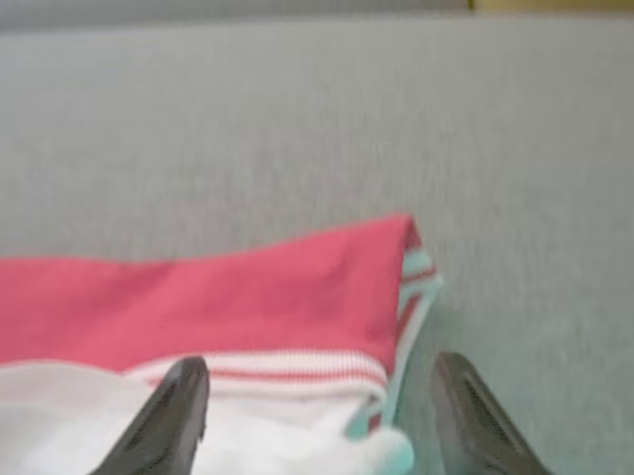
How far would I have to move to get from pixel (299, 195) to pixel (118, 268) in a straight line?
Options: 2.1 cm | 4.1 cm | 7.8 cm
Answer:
7.8 cm
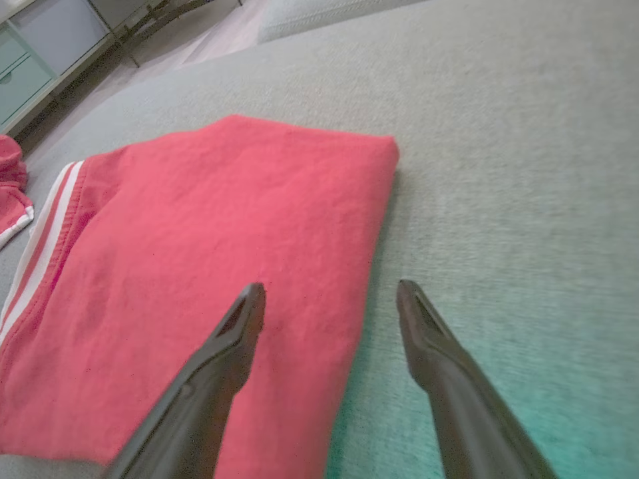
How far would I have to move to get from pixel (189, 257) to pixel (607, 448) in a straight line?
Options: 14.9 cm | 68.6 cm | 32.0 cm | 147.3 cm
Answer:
14.9 cm
